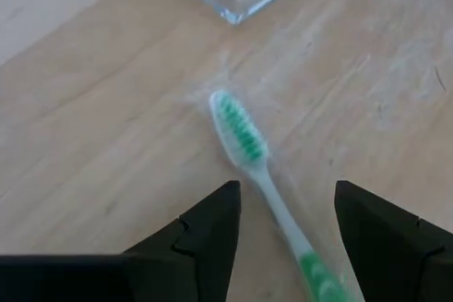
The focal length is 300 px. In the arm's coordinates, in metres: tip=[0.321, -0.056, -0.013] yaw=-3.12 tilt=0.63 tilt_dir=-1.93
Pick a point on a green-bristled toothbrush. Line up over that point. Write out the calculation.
Green-bristled toothbrush: at (241, 145)
Spot straight below the gripper: (285, 190)
Gap right in the picture: about -0.019 m
Gap up in the picture: about 0.014 m
Picture right, in the arm's axes = (cos(yaw), sin(yaw)) = (cos(-3.12), sin(-3.12)) = (-1.000, -0.022)
Picture up, in the arm's axes = (-sin(yaw), cos(yaw)) = (0.022, -1.000)
Move = gap right * picture right + gap up * picture up = -0.019 * (-1.000, -0.022) + 0.014 * (0.022, -1.000) = (0.019, -0.014) m
New position = tip + move = (0.321, -0.056) + (0.019, -0.014) = (0.340, -0.070) m
Distance to move = sqrt(0.019^2 + (-0.014)^2) = 0.024 m
Lined up before the move (within 0.02 m)? 0.024 >= 0.02, so no
